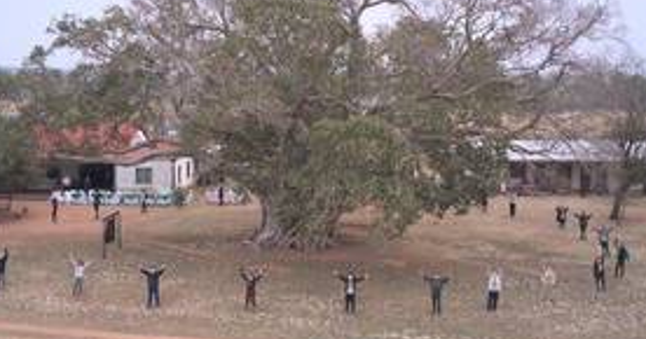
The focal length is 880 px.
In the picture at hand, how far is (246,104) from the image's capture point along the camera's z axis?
2456 cm

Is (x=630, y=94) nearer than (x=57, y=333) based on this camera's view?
No

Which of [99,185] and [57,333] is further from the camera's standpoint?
[99,185]

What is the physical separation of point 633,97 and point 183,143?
24.7 m

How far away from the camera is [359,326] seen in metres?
19.7

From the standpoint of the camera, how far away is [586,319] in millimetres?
20453

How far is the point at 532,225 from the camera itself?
36.6 metres

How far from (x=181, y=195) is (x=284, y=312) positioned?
73.7 feet

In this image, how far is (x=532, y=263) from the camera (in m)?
27.6

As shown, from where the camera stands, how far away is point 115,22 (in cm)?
2729

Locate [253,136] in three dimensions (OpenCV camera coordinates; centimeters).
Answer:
(-215, -102, 2714)

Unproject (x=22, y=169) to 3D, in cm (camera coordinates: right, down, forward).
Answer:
(-1299, -1, 3755)

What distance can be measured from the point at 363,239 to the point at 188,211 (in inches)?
451

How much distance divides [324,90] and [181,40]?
5.53 meters

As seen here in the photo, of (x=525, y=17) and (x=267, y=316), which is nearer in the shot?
(x=267, y=316)

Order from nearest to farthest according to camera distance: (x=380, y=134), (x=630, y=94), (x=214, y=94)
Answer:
(x=380, y=134) → (x=214, y=94) → (x=630, y=94)

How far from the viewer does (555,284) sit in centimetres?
2433

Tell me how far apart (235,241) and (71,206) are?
14.8 meters

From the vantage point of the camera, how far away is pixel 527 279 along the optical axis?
2497cm

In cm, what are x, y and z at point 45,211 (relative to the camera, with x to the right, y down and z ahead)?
(-1286, 194, 4040)

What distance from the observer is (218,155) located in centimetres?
2809

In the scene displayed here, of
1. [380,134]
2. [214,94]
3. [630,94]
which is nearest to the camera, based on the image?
[380,134]

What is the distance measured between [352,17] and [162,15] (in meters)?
6.08
